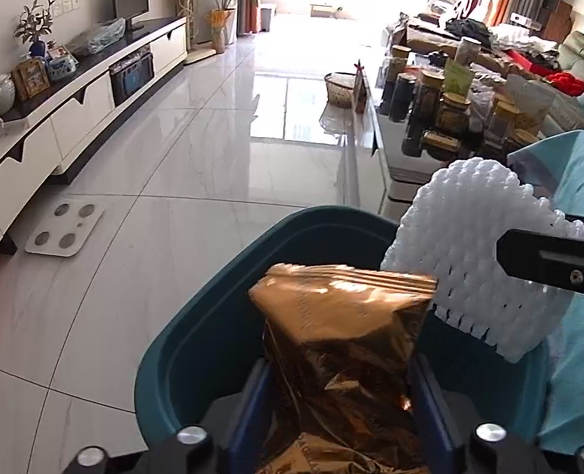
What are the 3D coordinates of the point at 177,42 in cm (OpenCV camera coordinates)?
(-88.4, -144.7, 227.9)

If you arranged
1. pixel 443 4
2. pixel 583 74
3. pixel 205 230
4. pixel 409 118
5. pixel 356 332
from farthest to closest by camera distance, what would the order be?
pixel 443 4, pixel 583 74, pixel 205 230, pixel 409 118, pixel 356 332

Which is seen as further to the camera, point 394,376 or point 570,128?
point 570,128

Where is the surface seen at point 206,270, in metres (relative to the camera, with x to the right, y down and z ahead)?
(-0.268, 0.101, 1.096)

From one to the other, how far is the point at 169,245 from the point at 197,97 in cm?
126.9

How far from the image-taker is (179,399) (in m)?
0.173

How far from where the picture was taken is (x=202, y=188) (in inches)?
54.94

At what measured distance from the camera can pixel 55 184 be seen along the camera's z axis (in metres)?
1.408

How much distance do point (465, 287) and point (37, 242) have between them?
4.887ft

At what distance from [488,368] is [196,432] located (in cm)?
21.9

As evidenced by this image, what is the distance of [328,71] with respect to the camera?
247.1 cm

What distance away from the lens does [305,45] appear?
3002mm

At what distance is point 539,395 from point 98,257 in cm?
126.6

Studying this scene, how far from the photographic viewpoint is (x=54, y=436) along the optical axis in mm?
671

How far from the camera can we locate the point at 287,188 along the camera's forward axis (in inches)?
55.57

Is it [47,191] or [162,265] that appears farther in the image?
[47,191]

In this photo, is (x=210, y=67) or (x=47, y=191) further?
(x=210, y=67)

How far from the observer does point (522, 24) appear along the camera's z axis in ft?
7.788

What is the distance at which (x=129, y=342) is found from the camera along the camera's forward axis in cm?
89.5

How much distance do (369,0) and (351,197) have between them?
13.021 feet

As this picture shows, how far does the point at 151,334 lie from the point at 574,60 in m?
3.136

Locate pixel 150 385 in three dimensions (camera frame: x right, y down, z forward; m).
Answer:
(-0.072, 0.070, 0.155)

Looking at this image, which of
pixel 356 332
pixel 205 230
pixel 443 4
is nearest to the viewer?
pixel 356 332
